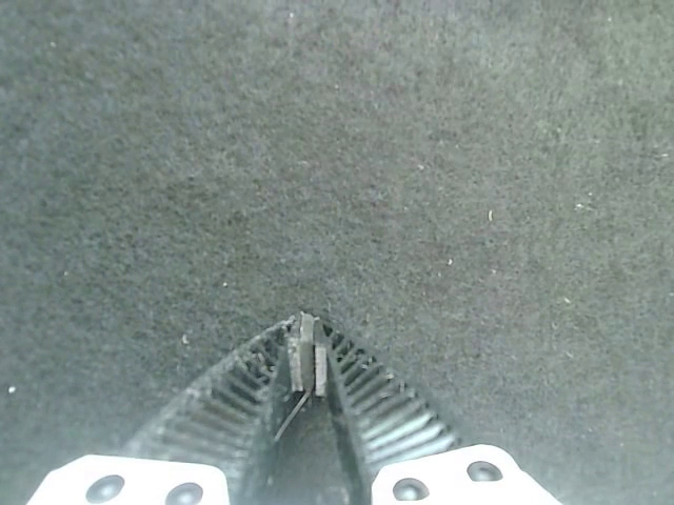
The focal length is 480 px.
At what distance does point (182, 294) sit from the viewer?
0.443 feet

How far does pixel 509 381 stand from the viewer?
14.6cm

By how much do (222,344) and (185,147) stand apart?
0.056 metres

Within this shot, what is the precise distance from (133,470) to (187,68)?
0.102 metres

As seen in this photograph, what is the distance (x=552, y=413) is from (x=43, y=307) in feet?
0.494

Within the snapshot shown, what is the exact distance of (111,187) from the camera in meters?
0.131

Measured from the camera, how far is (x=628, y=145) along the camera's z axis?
0.481 ft

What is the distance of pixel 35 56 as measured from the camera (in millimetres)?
127

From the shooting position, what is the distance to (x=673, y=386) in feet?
0.490

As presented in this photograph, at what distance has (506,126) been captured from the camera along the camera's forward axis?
14.3cm

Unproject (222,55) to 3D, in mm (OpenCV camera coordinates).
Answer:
(-30, -52, 133)

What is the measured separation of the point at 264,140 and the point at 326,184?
0.022 meters

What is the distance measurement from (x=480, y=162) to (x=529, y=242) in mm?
28

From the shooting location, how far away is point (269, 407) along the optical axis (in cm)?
9.5

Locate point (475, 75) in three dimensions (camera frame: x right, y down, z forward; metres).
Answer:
(0.042, -0.050, 0.142)

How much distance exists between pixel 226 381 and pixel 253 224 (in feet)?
0.165

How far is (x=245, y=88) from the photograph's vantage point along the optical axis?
0.440 ft

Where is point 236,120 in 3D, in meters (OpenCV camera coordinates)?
(-0.027, -0.034, 0.134)
